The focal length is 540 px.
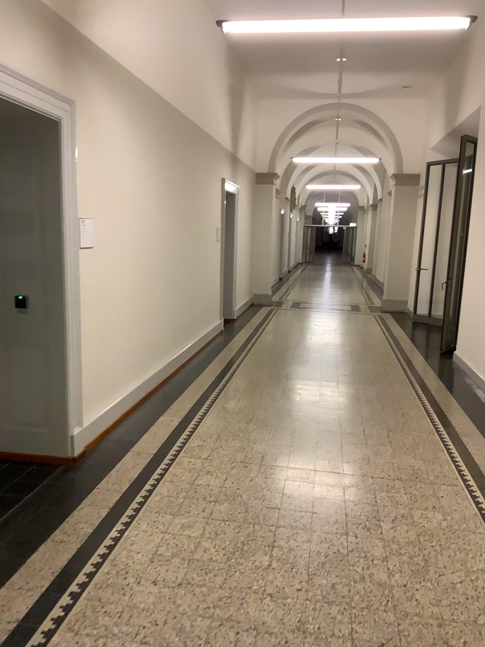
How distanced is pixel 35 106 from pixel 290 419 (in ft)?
10.5

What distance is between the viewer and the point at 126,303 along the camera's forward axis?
4711 millimetres

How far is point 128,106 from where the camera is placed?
15.2ft

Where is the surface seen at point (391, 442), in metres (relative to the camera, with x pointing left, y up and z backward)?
(-1.22, -1.02, -4.37)

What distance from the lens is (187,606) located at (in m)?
2.41

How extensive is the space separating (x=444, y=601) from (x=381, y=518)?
0.73 meters

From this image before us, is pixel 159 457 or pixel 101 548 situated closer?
pixel 101 548

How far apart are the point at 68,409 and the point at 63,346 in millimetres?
465

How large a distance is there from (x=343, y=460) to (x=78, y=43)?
3514 mm

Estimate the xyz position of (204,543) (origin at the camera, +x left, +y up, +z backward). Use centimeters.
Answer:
(20, -122, -288)

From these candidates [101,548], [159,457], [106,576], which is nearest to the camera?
[106,576]

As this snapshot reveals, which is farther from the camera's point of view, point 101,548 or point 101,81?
point 101,81

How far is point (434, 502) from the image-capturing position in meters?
3.43

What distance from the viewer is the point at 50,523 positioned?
119 inches

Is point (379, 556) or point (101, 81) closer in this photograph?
point (379, 556)

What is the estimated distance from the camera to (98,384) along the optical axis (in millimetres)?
4324

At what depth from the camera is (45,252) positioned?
11.9 feet

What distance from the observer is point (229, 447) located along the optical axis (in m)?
4.18

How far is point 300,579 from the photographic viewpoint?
2617 millimetres

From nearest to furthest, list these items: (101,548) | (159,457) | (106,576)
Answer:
1. (106,576)
2. (101,548)
3. (159,457)

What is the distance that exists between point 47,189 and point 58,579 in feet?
7.70

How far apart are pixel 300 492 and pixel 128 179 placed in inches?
115

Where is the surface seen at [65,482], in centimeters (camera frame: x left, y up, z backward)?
(115, -109, -351)
